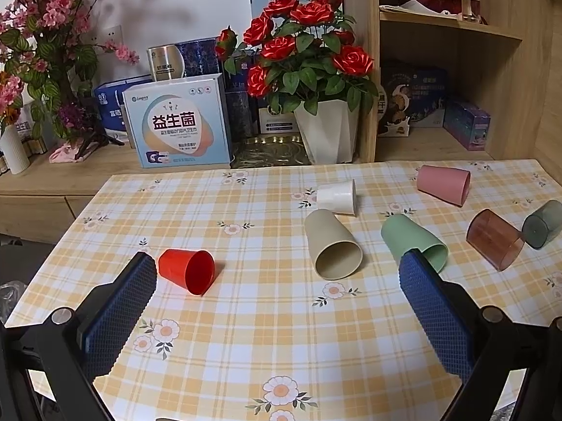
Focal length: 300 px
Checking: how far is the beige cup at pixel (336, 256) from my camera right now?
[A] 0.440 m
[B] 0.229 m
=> A
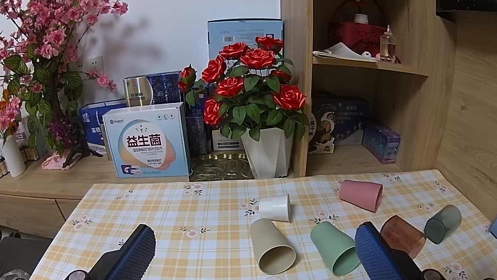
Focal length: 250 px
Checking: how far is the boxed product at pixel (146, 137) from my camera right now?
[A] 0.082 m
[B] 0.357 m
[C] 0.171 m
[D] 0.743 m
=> D
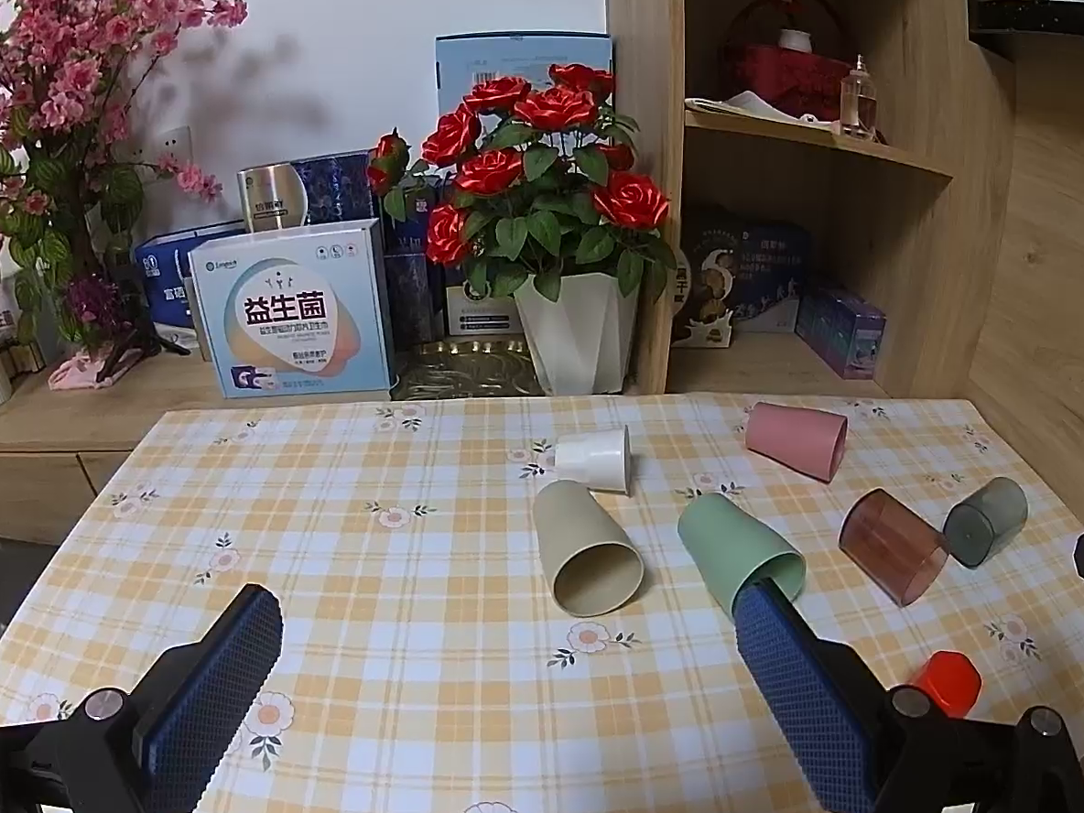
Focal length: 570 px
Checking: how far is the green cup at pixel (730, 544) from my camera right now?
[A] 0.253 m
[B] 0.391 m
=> B
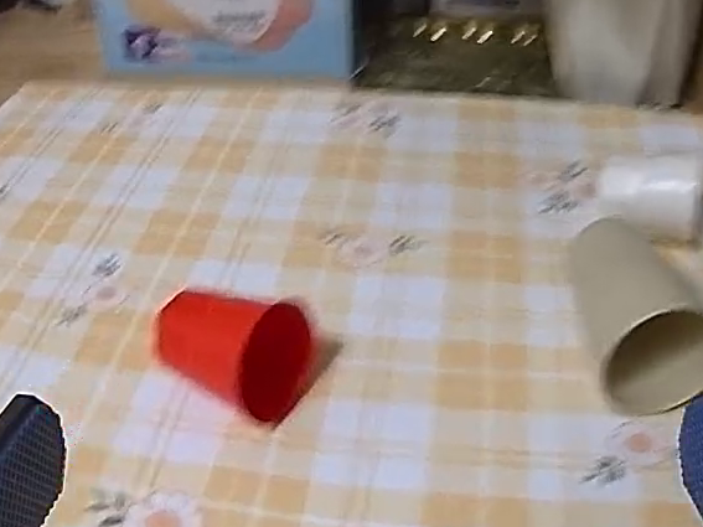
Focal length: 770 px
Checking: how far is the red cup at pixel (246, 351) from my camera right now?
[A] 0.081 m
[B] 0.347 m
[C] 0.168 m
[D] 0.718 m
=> B
